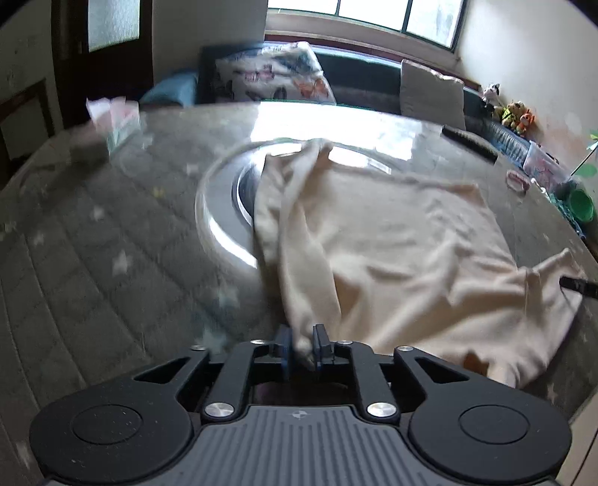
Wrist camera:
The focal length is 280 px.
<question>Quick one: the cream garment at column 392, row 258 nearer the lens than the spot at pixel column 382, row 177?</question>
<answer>yes</answer>
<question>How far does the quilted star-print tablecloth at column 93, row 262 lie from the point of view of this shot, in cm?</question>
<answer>Somewhere near 21.3 centimeters.</answer>
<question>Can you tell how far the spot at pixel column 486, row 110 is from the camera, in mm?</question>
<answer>About 1726 millimeters from the camera.</answer>
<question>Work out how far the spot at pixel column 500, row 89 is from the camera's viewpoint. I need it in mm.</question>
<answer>Roughly 1644 millimeters.</answer>
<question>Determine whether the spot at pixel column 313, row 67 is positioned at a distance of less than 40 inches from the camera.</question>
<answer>no</answer>
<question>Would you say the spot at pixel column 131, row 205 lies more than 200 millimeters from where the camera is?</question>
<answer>yes</answer>
